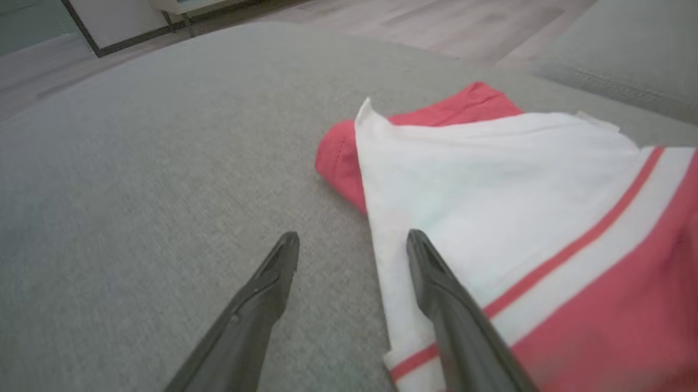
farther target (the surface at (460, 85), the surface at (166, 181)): the surface at (460, 85)
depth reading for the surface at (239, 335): 0.065m
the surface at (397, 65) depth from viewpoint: 0.254m
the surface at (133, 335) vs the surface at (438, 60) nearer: the surface at (133, 335)
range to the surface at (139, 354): 0.105m
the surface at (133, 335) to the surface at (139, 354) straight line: 0.011m
